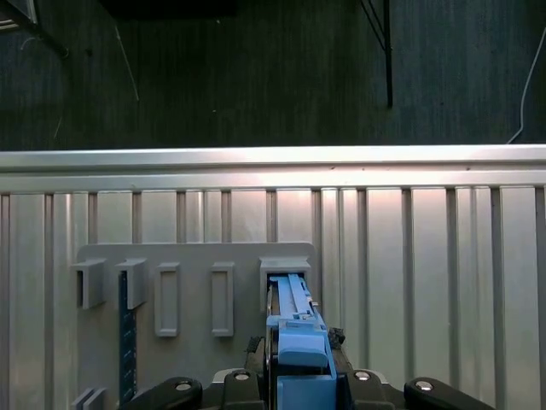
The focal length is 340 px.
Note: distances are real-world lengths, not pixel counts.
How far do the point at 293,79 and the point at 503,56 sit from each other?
0.732 metres

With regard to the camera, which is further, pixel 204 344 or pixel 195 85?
pixel 195 85

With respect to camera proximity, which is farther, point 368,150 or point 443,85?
point 443,85

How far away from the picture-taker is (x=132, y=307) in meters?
0.265

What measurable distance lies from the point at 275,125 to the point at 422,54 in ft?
1.837

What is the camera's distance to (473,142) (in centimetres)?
113.2

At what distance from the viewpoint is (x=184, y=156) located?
29.6 cm

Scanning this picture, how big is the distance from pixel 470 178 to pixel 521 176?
0.149 feet

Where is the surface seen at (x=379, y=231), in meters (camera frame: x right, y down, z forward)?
(0.093, 0.019, 0.296)

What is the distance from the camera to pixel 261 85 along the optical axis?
1.129 m

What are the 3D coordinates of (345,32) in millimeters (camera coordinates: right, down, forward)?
(244, -596, 1136)

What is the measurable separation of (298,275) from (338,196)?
0.276ft

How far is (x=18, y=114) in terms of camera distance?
1.129 meters

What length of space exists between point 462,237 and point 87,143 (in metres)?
1.171

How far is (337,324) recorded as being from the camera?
0.959 feet

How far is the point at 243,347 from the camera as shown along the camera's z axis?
28.4 centimetres

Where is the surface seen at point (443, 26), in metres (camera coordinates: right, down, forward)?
(0.584, -0.627, 1.147)

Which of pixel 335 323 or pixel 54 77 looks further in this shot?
pixel 54 77

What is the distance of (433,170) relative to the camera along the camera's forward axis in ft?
0.978

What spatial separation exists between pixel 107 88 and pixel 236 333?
1122 mm

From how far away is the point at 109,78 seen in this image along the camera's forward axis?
44.60 inches
